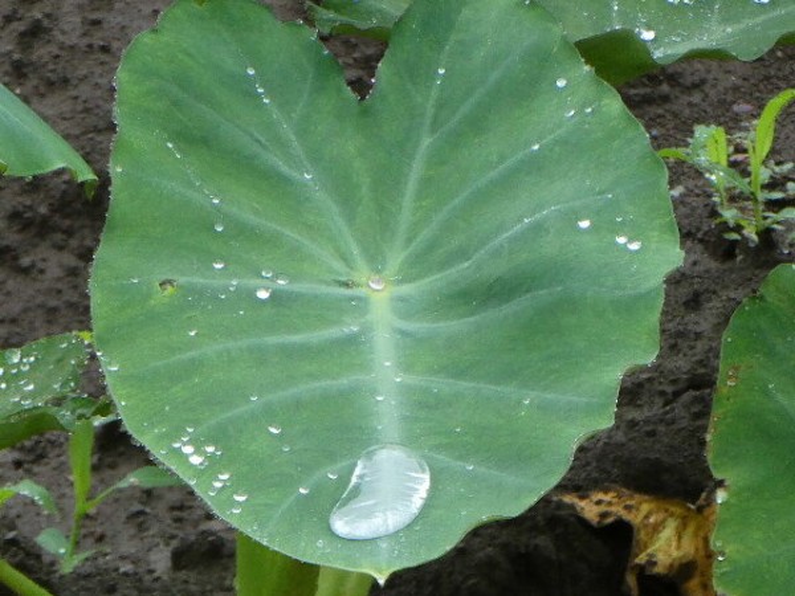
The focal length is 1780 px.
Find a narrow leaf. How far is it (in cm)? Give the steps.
Position in the image: (770, 122)
Edge pixels: (757, 159), (786, 89)
Size in the image = sqrt((786 - 757)^2 + (159 - 89)^2) = 76 px
True size: about 3.9 cm
Depth = focal length * true size / size in the image = 1780 * 3.9 / 76 = 91.3 cm
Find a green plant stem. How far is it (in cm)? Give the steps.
Position in the image: (80, 482)
Edge pixels: (69, 570), (86, 419)
Size in the image = sqrt((86 - 69)^2 + (570 - 419)^2) = 152 px
True size: about 7.1 cm
Depth = focal length * true size / size in the image = 1780 * 7.1 / 152 = 83.1 cm
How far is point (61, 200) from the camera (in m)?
1.060
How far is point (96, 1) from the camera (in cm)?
110.7
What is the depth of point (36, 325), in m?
1.030
